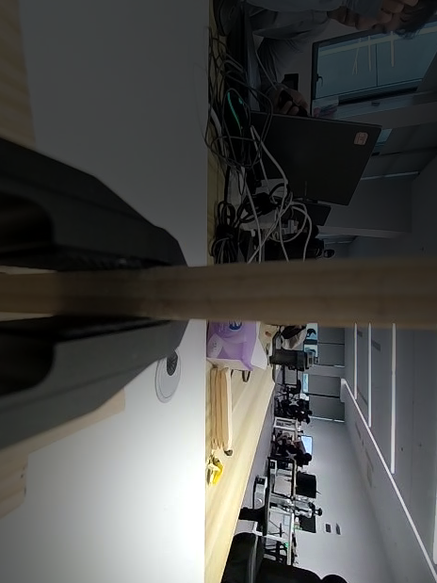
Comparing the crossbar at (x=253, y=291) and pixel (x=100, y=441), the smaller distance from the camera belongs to the crossbar at (x=253, y=291).
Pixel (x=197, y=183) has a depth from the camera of 15.2in.
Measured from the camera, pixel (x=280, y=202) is 23.9in away.
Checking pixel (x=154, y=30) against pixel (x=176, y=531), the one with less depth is pixel (x=154, y=30).
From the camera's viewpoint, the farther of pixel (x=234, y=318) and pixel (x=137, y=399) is pixel (x=137, y=399).
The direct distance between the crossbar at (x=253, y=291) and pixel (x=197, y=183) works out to 14.1in.
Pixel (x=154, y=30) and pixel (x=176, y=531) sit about 21.4in from each other.
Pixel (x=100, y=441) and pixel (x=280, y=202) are 21.4in apart.
